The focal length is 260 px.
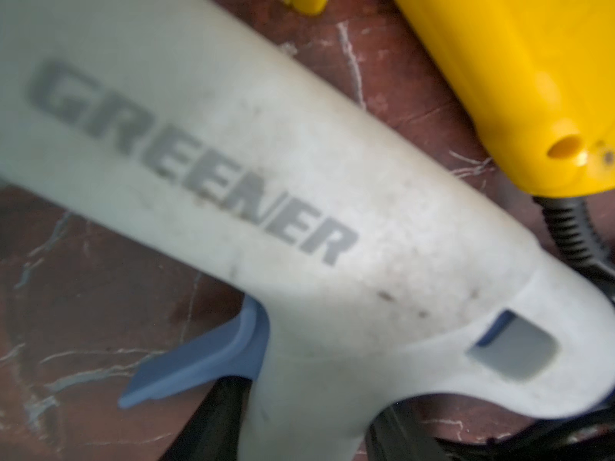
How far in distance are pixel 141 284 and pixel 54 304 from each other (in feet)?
0.093

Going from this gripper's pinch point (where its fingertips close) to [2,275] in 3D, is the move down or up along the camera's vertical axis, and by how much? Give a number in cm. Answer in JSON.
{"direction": "up", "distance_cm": 3.7}

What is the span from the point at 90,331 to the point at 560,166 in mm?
142

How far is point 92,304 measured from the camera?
0.269 ft

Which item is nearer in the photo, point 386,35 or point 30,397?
point 386,35

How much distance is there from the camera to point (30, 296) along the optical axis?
7.9 centimetres

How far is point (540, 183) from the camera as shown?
0.066 meters

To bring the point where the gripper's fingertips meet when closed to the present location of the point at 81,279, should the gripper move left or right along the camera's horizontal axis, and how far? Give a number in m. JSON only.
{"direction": "left", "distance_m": 0.068}

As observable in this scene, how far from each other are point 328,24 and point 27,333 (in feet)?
0.420

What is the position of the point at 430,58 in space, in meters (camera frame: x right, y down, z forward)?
(0.034, -0.044, 0.071)

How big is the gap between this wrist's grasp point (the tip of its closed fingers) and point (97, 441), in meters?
0.084

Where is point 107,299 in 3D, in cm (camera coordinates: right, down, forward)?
(-6.5, 2.1, 8.2)

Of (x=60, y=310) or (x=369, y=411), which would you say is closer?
(x=369, y=411)

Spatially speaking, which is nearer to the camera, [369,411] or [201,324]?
[369,411]

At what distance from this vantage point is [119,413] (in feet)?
0.313

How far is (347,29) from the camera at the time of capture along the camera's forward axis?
0.220ft

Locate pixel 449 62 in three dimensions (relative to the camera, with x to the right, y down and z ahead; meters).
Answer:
(0.033, -0.037, 0.061)

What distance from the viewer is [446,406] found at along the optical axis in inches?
4.41

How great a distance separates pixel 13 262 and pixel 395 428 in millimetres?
117

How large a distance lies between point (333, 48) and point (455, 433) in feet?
0.498

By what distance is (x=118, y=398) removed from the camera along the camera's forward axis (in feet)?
0.306

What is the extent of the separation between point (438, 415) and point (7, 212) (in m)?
0.168

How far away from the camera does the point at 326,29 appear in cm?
6.7

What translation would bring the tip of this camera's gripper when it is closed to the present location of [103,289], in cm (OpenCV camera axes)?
(-6.3, -3.2, -1.5)

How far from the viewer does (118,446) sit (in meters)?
0.100
